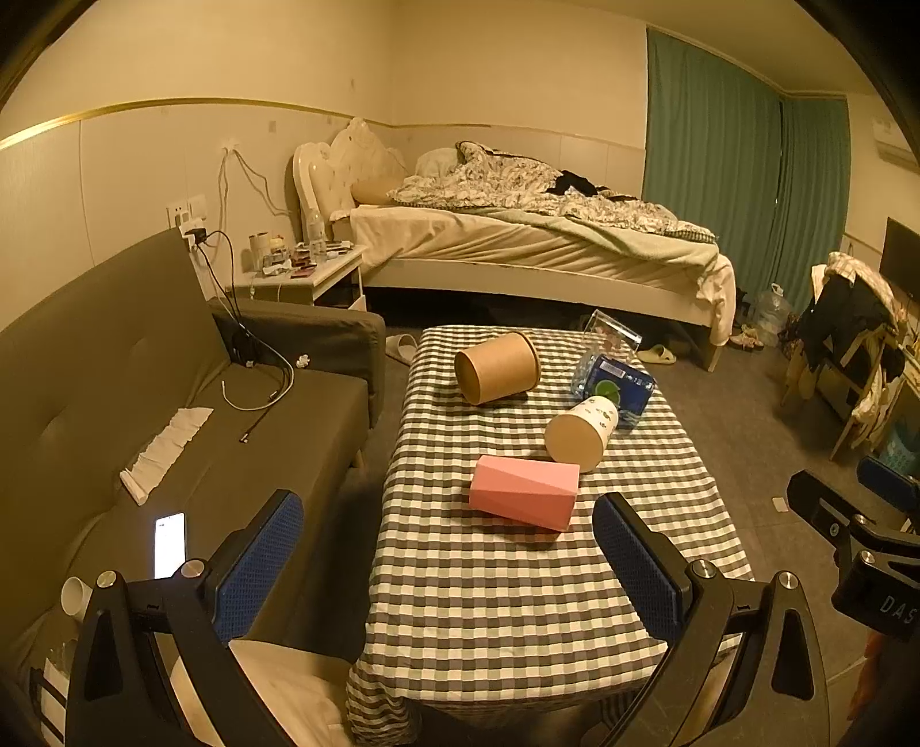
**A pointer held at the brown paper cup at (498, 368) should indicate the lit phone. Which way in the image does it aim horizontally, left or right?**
left

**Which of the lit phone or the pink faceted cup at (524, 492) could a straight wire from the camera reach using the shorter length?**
the pink faceted cup

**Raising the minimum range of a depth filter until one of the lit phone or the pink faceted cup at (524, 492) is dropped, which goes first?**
the pink faceted cup

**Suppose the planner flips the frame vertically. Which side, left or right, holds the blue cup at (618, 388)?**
right

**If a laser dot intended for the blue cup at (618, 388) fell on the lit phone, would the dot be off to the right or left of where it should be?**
left

